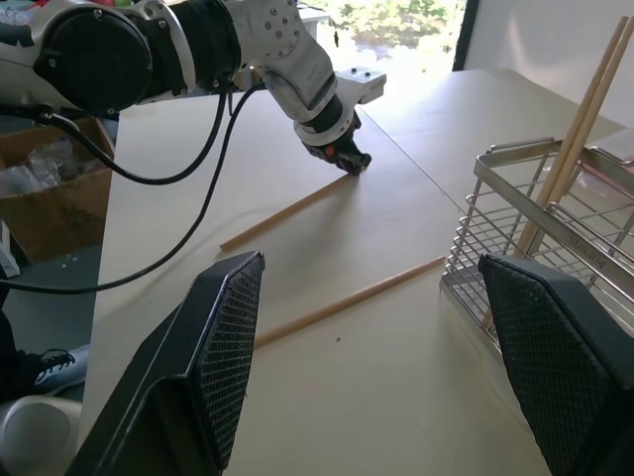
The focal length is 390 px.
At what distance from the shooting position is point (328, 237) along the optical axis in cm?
42.0

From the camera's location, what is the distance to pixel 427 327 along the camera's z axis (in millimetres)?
332

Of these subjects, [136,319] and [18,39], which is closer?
[18,39]

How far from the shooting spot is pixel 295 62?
0.34 meters

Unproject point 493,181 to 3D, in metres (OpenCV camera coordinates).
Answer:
(0.121, -0.037, 0.262)

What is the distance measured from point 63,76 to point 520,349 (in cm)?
26.7

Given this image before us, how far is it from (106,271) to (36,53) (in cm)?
21.6

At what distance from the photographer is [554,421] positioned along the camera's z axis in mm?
69

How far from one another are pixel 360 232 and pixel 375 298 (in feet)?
0.31

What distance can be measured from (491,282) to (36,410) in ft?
1.47

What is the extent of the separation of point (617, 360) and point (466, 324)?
29.3 centimetres

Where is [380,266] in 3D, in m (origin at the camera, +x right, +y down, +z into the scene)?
(0.068, 0.028, 0.389)

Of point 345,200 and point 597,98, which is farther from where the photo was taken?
point 345,200

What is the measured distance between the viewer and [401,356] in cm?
31.0

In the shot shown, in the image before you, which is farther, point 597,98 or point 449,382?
point 449,382

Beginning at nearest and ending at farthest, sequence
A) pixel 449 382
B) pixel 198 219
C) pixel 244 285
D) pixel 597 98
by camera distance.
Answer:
pixel 244 285
pixel 597 98
pixel 449 382
pixel 198 219

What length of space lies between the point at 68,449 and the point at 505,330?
45.2 centimetres

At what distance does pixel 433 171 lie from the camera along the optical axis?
52.9cm

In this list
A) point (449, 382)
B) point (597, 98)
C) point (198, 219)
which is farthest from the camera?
point (198, 219)

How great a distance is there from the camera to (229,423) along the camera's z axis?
0.235 feet

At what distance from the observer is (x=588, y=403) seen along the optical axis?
0.198ft

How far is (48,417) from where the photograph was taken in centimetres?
38.1

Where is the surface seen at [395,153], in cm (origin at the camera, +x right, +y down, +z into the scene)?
(11.9, -12.1, 56.3)
